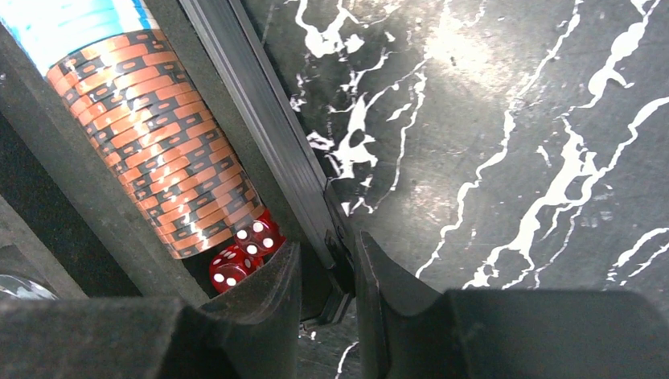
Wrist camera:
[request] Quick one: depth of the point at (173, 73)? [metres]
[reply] 0.103 m
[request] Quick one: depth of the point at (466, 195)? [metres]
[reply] 0.171 m
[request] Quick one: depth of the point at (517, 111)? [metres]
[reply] 0.154 m
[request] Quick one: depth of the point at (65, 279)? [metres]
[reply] 0.147 m
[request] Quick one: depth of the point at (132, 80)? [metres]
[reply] 0.096 m
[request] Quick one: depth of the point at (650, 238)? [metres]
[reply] 0.170 m
